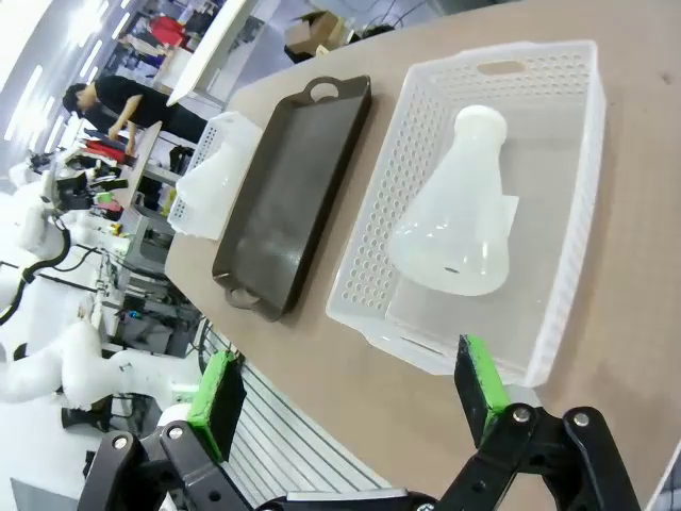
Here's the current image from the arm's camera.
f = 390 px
Pixel (159, 293) sits 278 centimeters from the camera.
Pixel (32, 115) lies at a distance from pixel (399, 158) of about 606 centimeters.
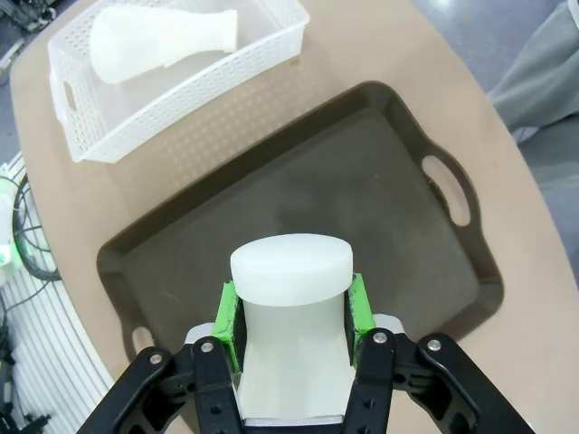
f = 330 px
Pixel (176, 232) sits 35 centimeters from the camera.
Pixel (176, 232) lies at a distance from pixel (420, 136) of about 28 centimeters.
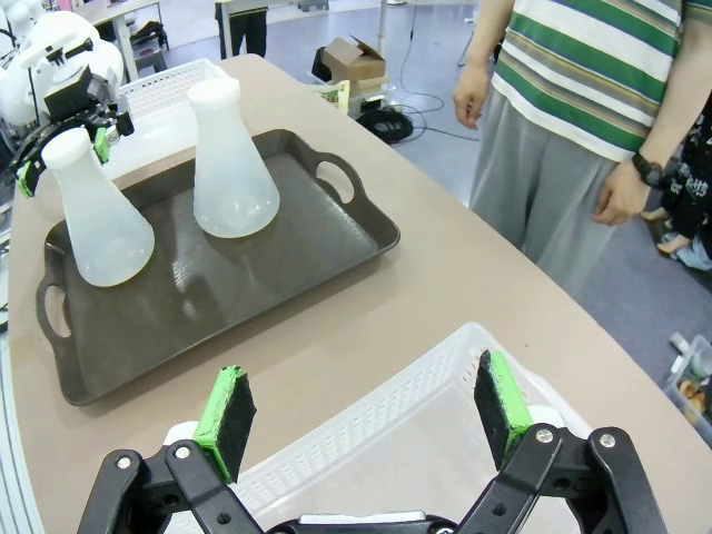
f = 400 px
Pixel (179, 362) sits 36 centimeters from the camera.
Pixel (375, 361) lies at a distance from pixel (105, 408) of about 27 centimeters.
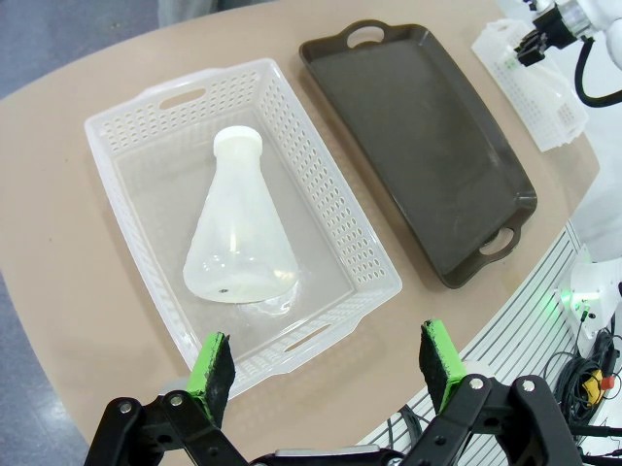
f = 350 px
Pixel (45, 229) sits 31 centimeters from the camera.
Pixel (236, 425) lies at a distance from pixel (491, 235) of about 44 centimeters.
